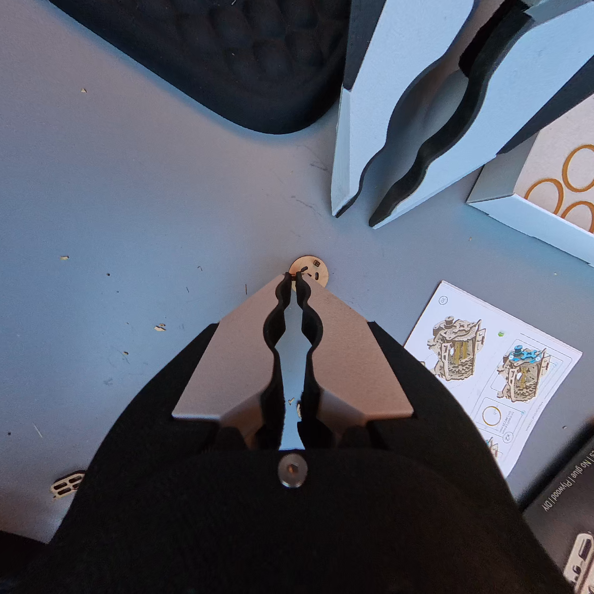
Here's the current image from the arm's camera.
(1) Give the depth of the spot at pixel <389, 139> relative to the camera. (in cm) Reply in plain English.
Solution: The spot at pixel <389, 139> is at a depth of 14.9 centimetres.
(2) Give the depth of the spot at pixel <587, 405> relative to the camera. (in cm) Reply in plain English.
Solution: The spot at pixel <587, 405> is at a depth of 21.3 centimetres.
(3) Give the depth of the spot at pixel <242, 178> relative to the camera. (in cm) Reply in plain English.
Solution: The spot at pixel <242, 178> is at a depth of 14.6 centimetres.
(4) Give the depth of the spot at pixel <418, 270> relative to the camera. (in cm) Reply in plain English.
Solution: The spot at pixel <418, 270> is at a depth of 17.0 centimetres.
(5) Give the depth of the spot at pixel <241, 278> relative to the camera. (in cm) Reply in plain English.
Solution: The spot at pixel <241, 278> is at a depth of 16.0 centimetres.
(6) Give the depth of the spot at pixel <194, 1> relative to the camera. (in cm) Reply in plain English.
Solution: The spot at pixel <194, 1> is at a depth of 11.0 centimetres.
